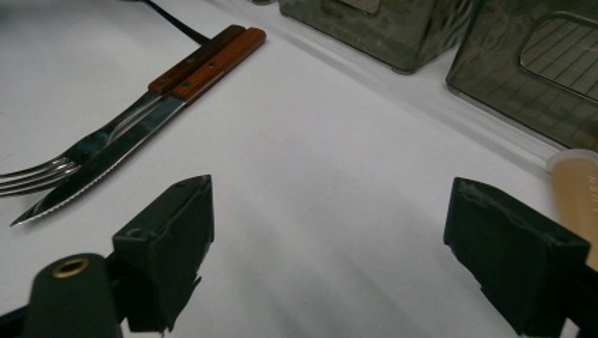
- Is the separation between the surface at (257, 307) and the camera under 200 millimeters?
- Yes
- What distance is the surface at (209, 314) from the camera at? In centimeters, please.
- 12.1 centimeters
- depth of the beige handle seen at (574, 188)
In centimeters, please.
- 14.3 centimeters
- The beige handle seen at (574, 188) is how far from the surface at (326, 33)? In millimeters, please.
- 198 millimeters
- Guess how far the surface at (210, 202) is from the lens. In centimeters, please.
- 9.0 centimeters
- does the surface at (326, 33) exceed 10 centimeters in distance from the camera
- Yes
